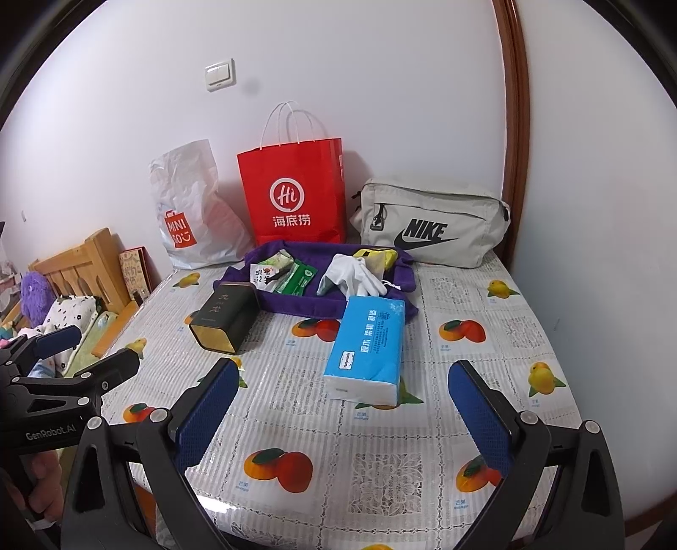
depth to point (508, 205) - 625mm
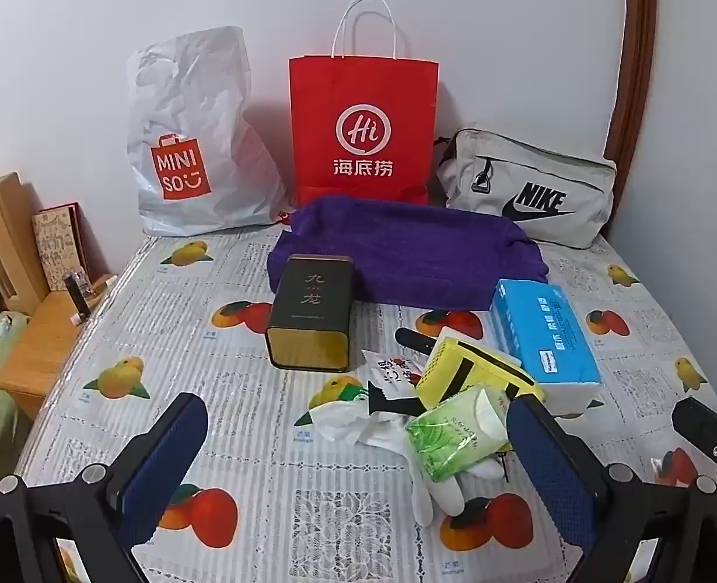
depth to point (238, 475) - 265mm
